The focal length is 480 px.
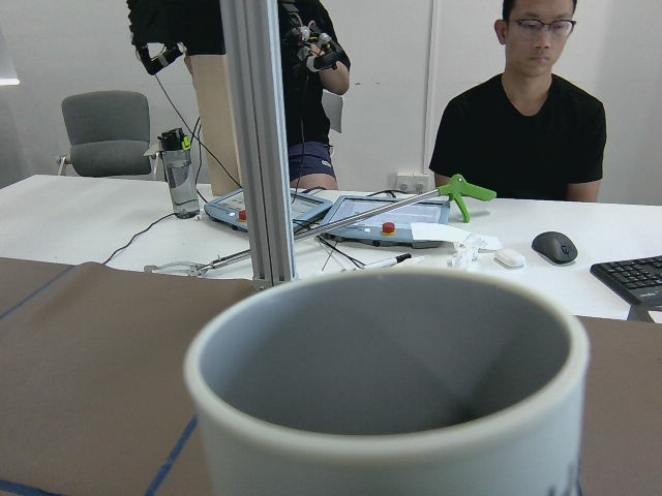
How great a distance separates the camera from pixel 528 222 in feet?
3.84

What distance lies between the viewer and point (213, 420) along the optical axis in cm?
8.7

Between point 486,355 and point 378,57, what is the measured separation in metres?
2.42

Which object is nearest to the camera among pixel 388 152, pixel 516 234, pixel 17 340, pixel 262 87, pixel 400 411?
pixel 400 411

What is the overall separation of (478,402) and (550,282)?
2.902 feet

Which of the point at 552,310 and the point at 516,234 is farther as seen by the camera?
the point at 516,234

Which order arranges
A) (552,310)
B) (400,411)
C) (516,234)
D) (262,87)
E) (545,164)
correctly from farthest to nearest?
(545,164) → (516,234) → (262,87) → (400,411) → (552,310)

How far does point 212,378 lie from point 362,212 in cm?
109.4

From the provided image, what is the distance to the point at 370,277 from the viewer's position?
0.13m

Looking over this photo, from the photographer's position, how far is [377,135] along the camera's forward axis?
2.52m

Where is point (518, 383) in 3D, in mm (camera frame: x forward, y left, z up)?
(126, -49, -36)

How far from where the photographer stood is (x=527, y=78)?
1261mm

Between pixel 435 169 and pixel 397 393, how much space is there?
1.39 metres

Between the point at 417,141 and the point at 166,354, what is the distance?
2101mm

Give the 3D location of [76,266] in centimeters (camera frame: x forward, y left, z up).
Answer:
(86.8, 46.6, -3.6)

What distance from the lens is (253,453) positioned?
0.08 meters

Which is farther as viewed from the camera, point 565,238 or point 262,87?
point 565,238

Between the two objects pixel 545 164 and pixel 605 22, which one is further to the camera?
pixel 605 22

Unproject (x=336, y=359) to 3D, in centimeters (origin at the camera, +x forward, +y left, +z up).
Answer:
(13.6, -0.1, -3.2)

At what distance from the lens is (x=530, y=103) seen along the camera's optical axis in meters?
1.30

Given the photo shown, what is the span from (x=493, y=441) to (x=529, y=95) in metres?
1.38

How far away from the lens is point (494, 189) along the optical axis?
1.39 metres

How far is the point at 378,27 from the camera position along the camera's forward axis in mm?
2282
